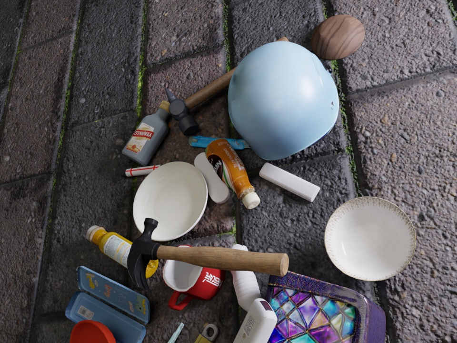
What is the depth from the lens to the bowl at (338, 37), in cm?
96.6
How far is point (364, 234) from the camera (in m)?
0.713
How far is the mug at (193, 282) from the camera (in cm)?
82.4
